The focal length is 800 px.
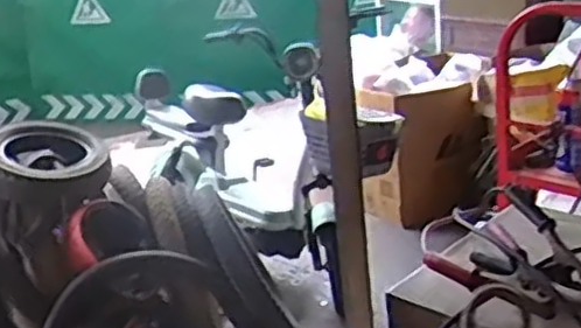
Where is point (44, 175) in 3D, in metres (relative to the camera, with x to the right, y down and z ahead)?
(-0.756, 0.035, 2.495)

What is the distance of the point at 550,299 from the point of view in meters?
0.695

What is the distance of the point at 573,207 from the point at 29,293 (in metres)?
1.542

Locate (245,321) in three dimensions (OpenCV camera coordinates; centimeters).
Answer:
(-15.1, 53.1, 272.4)

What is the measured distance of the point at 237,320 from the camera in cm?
273.3

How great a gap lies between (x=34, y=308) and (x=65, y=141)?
593 mm

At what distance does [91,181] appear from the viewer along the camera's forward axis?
255.3 cm

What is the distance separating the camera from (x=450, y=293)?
766 millimetres

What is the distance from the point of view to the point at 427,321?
2.550ft

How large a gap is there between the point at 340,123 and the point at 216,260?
177.4cm

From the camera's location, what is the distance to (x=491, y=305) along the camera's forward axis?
742 mm

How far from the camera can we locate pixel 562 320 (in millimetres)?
705

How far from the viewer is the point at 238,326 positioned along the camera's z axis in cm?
275.7

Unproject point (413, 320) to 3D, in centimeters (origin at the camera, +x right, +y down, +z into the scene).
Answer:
(12.1, 15.3, 78.6)

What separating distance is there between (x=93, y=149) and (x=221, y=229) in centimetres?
52.7

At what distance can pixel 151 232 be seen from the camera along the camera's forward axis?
248.5 cm

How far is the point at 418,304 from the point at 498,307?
0.083 m

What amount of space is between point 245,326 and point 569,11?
1.688 metres
